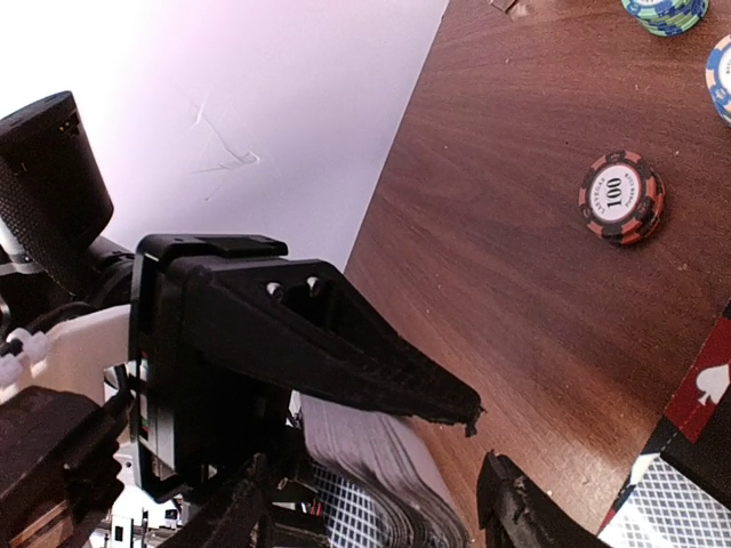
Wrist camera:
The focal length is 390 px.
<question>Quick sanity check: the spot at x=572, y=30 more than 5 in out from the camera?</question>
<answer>Yes.</answer>
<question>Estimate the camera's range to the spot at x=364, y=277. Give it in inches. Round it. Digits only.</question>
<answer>15</answer>
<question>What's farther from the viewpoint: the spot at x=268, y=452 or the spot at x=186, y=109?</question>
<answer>spot at x=186, y=109</answer>
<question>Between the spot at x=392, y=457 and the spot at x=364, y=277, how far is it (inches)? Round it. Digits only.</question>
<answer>12</answer>
